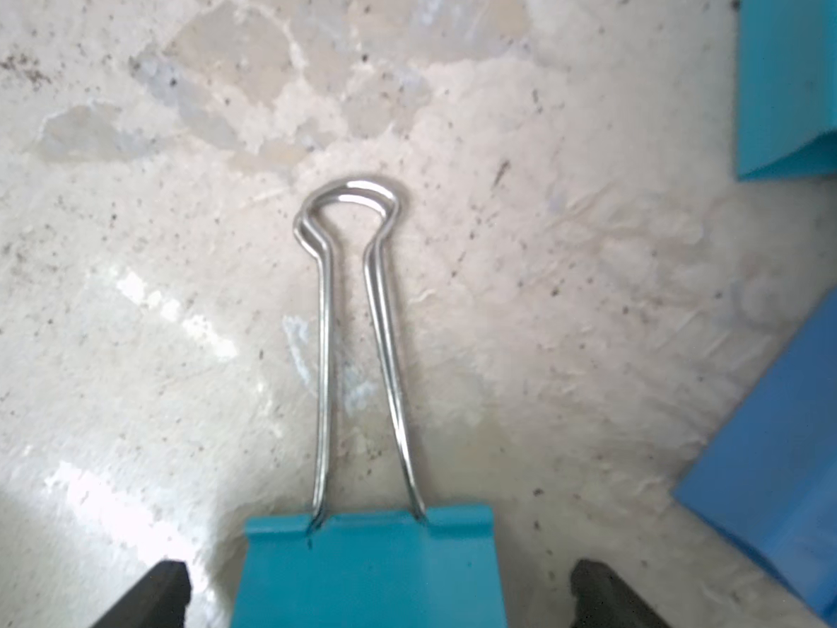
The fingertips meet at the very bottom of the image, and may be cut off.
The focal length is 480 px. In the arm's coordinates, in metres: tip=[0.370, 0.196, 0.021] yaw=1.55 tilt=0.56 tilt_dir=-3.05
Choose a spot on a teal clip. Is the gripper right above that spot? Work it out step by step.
Teal clip: pixel (367, 621)
Spot straight below the gripper: (382, 595)
Error right in the picture ~ -0.002 m
Error up in the picture ~ 0.001 m
Picture right, in the arm's axes = (cos(yaw), sin(yaw)) = (cos(1.55), sin(1.55)) = (0.021, 1.000)
Picture up, in the arm's axes = (-sin(yaw), cos(yaw)) = (-1.000, 0.021)
Move = error right * picture right + error up * picture up = -0.002 * (0.021, 1.000) + 0.001 * (-1.000, 0.021) = (-0.001, -0.002) m
Target = tip + move = (0.370, 0.196) + (-0.001, -0.002) = (0.369, 0.194) m
Length of the move = sqrt((-0.001)**2 + (-0.002)**2) = 0.002 m
Lined up (within 0.02 m)? 0.002 < 0.02, so yes
